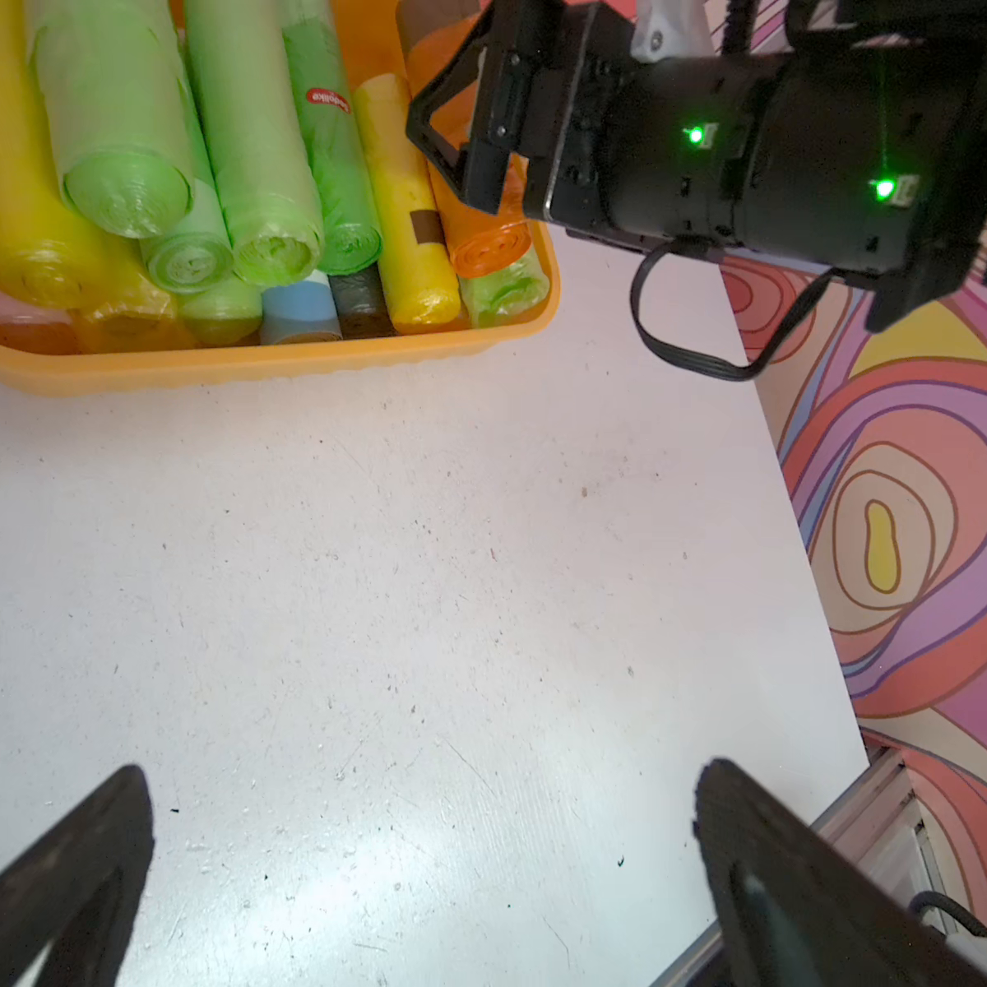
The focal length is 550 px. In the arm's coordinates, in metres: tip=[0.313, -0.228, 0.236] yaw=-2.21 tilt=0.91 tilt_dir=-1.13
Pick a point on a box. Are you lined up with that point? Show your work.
Box: pixel (224, 367)
Where the gripper would land if lowered straight down: (189, 715)
Gap right in the image: about -0.013 m (measured parallel to the ground, though from here the point appears right of the landing spot)
Gap up in the image: about 0.142 m
Image right, in the arm's axes = (cos(yaw), sin(yaw)) = (cos(-2.21), sin(-2.21)) = (-0.597, -0.803)
Image up, in the arm's axes = (-sin(yaw), cos(yaw)) = (0.803, -0.597)
Move = gap right * image right + gap up * image up = -0.013 * (-0.597, -0.803) + 0.142 * (0.803, -0.597) = (0.122, -0.074) m
Target = tip + move = (0.313, -0.228) + (0.122, -0.074) = (0.435, -0.302) m
Length of the move = sqrt(0.122^2 + (-0.074)^2) = 0.143 m
Lined up (within 0.02 m)? 0.143 >= 0.02, so no
